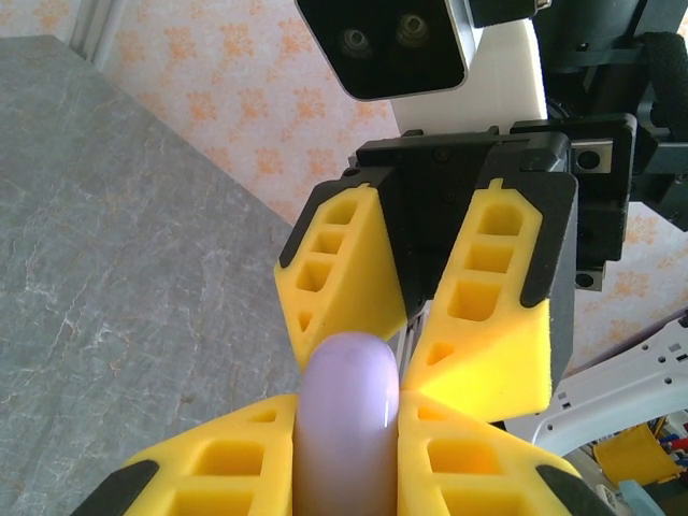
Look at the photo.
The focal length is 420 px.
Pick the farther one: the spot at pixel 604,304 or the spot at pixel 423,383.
The spot at pixel 604,304 is the more distant one.
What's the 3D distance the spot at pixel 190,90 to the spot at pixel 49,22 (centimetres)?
Roughly 20.6cm in a straight line.
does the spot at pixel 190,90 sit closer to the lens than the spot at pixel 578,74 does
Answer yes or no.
no
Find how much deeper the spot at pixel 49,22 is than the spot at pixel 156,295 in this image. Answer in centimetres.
Just about 15.2cm.
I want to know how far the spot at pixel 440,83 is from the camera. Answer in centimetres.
The depth is 12.4cm.
